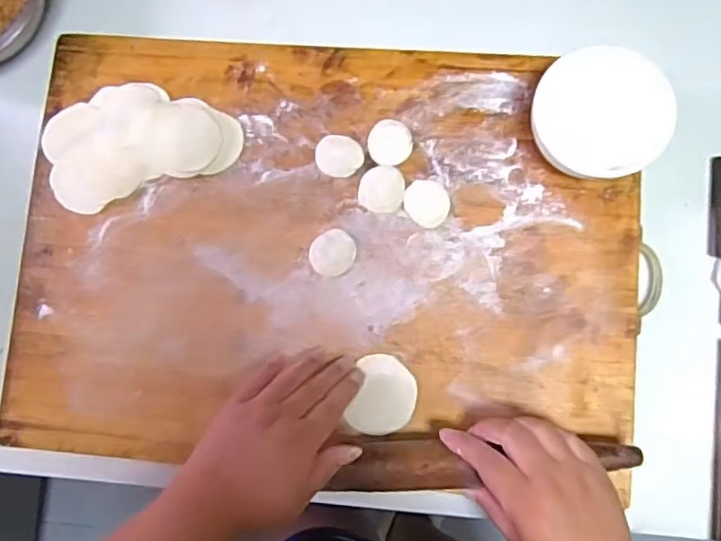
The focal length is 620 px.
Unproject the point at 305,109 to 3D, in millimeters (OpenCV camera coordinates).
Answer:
(-46, -134, 517)

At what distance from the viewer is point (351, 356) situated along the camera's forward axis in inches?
19.37

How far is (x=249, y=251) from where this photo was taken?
1.645 ft

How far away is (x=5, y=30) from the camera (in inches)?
19.47

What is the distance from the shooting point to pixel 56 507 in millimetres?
1220

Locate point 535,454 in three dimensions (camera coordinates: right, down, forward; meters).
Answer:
(0.115, 0.121, 0.419)

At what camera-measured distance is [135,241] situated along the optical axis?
502mm

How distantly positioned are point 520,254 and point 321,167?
17.4cm

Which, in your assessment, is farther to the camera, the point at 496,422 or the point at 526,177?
the point at 526,177

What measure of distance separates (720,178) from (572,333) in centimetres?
17.7

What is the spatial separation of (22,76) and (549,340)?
1.724 feet

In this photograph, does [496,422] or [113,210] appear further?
[113,210]

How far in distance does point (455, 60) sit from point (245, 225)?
0.731 ft

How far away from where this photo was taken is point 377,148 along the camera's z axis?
50.6 cm

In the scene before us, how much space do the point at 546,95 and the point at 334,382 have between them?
26.2 centimetres

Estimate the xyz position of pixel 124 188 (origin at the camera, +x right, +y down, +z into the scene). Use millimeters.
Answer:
(-196, -68, 503)

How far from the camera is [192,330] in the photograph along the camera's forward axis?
0.495 metres

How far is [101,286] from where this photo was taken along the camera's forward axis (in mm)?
498

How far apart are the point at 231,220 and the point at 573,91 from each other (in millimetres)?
278

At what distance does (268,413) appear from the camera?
41.6 centimetres

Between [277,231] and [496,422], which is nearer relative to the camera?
[496,422]
